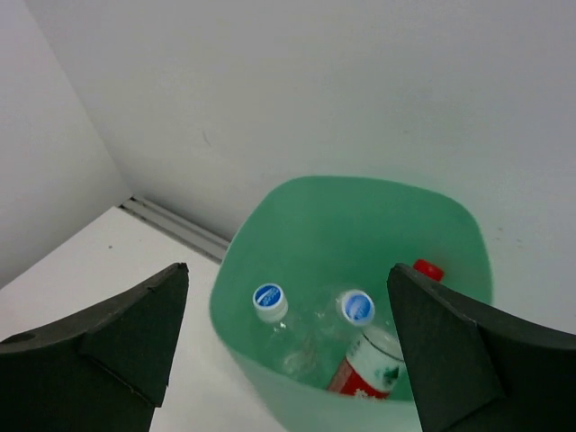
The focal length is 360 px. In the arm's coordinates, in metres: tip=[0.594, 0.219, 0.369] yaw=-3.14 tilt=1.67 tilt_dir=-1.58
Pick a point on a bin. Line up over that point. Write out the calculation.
Bin: pixel (322, 231)
Spot straight below the gripper: (307, 392)
Gap right in the image ≈ 0.022 m
Gap up in the image ≈ 0.204 m
Image right, in the arm's axes = (cos(yaw), sin(yaw)) = (cos(-3.14), sin(-3.14)) = (-1.000, -0.002)
Image up, in the arm's axes = (-sin(yaw), cos(yaw)) = (0.002, -1.000)
Move = gap right · image right + gap up · image up = 0.022 · (-1.000, -0.002) + 0.204 · (0.002, -1.000) = (-0.022, -0.204) m
Target = tip + move = (0.594, 0.219) + (-0.022, -0.204) = (0.572, 0.015) m
Distance to move = √((-0.022)² + (-0.204)²) = 0.205 m
Already lined up (within 0.02 m)? 0.205 ≥ 0.02, so no
